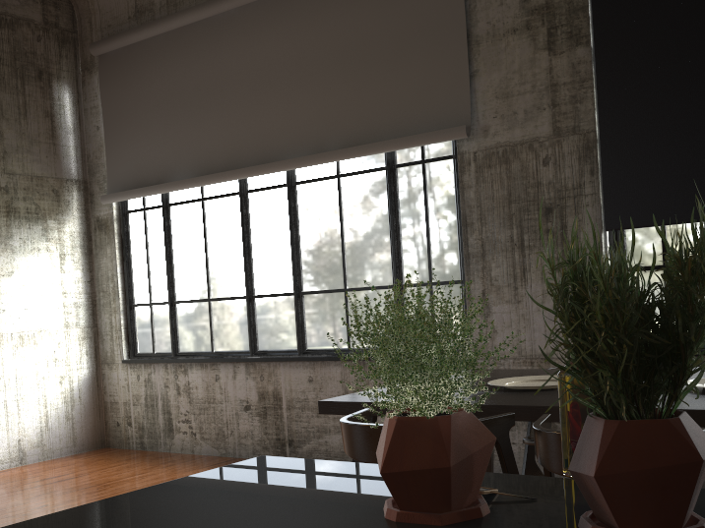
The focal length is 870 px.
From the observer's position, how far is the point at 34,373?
906 cm

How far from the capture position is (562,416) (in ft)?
3.81

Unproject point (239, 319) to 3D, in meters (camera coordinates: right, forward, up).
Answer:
(-1.13, 8.68, -0.55)

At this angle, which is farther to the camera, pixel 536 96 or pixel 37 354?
pixel 37 354

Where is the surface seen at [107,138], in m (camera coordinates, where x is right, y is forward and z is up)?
(-2.69, 9.60, 1.38)

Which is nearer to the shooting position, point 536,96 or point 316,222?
point 536,96

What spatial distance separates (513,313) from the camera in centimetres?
689

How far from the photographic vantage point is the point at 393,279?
25.0 ft

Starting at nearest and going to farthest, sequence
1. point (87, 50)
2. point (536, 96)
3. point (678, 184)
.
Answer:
point (678, 184), point (536, 96), point (87, 50)

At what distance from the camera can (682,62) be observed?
620cm

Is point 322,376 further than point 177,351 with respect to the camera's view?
No

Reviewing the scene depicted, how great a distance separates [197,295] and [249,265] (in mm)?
801

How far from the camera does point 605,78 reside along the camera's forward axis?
6506mm

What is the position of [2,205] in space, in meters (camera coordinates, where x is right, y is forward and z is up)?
(-3.62, 8.93, 0.61)

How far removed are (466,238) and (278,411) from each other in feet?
8.42

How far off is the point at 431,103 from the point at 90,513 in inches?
254

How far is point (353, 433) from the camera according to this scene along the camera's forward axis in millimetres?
3662

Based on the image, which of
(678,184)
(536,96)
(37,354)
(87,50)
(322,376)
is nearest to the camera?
(678,184)

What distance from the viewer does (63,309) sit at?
942 centimetres

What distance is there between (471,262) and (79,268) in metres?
4.75

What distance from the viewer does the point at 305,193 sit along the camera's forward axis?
8196mm

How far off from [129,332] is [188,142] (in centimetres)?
227

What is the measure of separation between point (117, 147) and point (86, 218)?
36.1 inches
